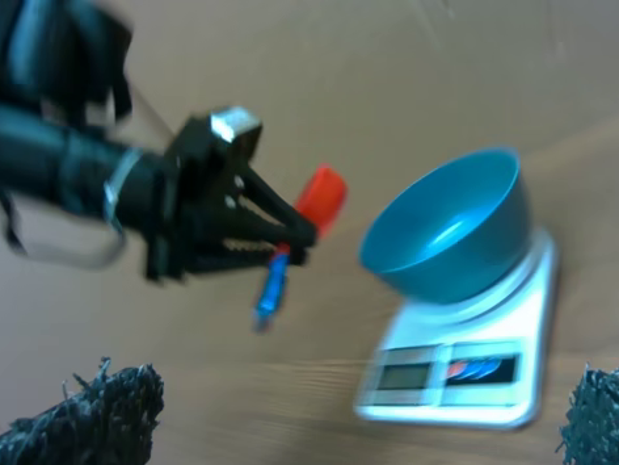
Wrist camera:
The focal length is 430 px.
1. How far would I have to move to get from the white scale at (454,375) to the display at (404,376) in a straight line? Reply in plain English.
Best guess: 5.0 cm.
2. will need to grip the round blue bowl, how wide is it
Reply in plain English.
Best guess: 13.2 cm.
